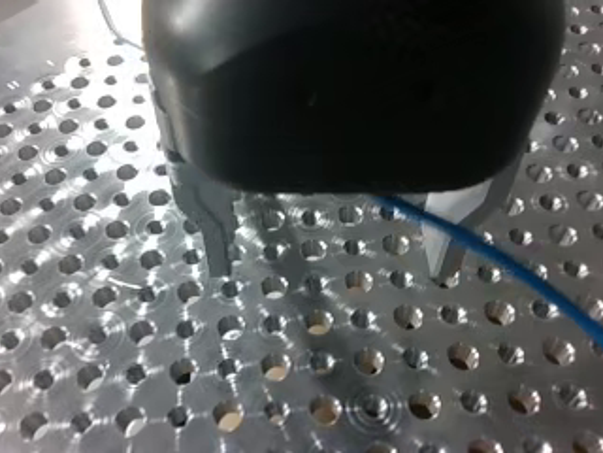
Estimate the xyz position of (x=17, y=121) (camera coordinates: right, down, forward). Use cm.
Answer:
(-12.2, -4.5, 24.6)

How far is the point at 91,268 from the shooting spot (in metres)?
0.198

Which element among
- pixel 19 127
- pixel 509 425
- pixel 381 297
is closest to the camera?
pixel 509 425

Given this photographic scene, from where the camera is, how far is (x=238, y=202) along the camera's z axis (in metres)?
0.213

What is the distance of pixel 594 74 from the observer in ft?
0.814

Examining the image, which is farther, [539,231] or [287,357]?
[539,231]

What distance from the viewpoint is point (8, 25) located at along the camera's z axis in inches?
11.33

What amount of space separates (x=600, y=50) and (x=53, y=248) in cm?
24.2

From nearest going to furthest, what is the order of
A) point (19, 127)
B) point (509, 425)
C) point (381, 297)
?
point (509, 425), point (381, 297), point (19, 127)

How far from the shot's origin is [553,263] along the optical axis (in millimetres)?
193

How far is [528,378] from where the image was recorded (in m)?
0.169

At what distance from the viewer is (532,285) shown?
7.23 inches

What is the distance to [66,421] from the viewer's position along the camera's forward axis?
16.6 centimetres

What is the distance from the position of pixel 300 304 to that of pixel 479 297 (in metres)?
0.058

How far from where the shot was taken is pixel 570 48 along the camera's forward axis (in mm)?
260

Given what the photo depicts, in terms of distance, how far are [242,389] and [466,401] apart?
6.6 centimetres

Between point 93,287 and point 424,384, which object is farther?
point 93,287

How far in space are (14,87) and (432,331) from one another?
21.1cm

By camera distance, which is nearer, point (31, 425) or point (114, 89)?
point (31, 425)

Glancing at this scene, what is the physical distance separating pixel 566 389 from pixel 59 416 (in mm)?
149

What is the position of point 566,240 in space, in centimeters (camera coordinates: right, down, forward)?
(9.0, 0.5, 19.9)

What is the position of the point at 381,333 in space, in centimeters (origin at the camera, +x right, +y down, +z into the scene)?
(2.5, 3.4, 18.0)
